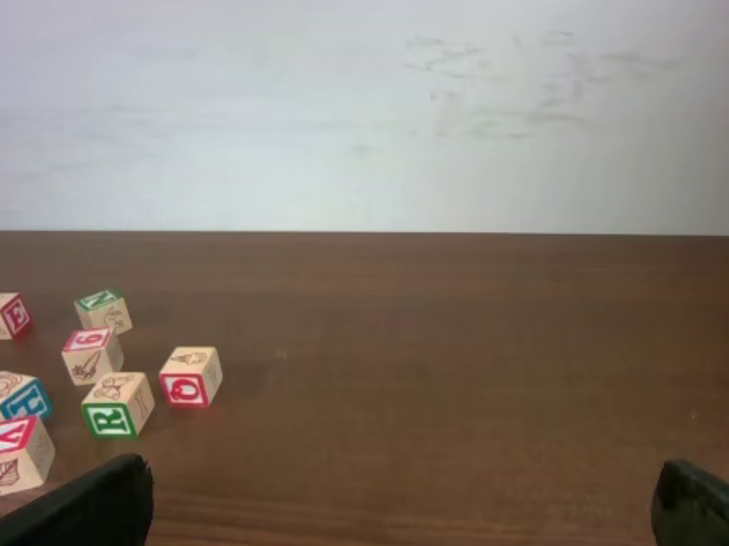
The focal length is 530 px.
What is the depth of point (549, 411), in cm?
35.9
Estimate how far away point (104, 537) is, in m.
0.080
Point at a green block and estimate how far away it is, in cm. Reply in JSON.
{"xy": [109, 423], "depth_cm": 33.8}
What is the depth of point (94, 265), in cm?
57.0
